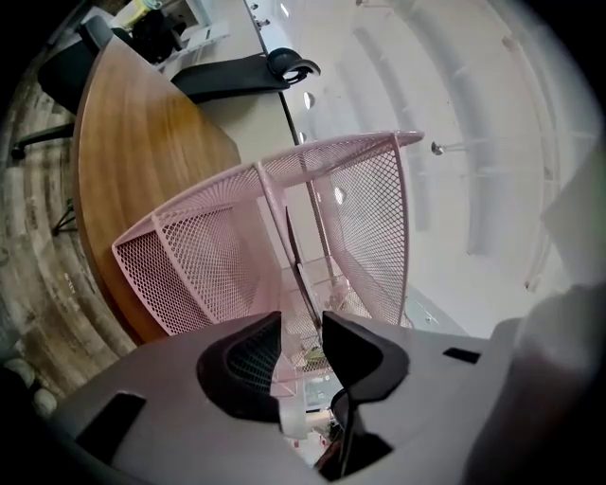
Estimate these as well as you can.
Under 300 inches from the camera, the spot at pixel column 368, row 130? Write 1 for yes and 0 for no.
1
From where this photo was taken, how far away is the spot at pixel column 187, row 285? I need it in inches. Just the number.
3.3
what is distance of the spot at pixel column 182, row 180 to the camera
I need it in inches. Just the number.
7.6
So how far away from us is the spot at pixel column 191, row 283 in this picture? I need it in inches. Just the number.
3.5
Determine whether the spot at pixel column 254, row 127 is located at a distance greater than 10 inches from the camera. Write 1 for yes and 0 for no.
1
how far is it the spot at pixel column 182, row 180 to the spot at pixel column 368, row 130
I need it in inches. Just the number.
178.9
